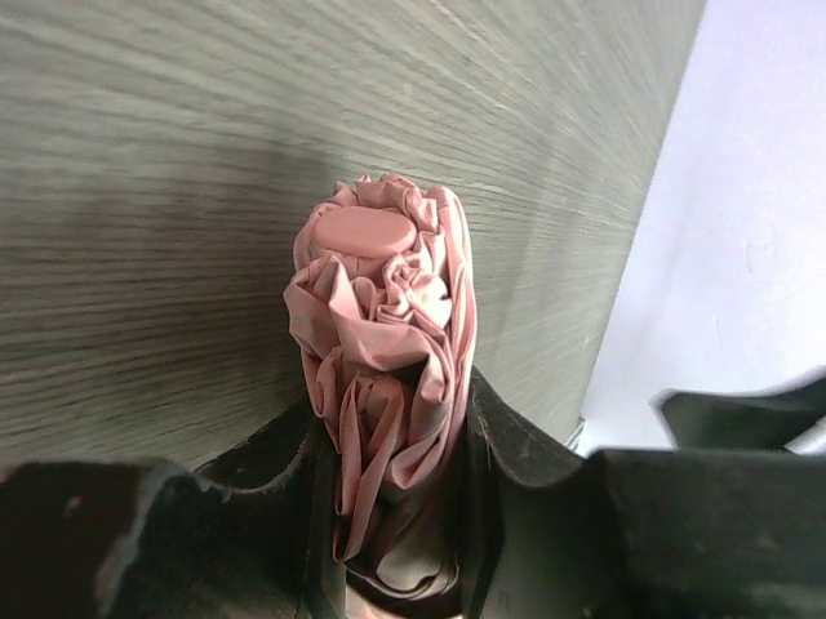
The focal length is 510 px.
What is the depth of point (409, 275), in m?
0.10
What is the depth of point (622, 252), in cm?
61.0
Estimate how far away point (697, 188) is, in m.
0.65
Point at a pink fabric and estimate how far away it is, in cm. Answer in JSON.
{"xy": [382, 328], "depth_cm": 9.4}
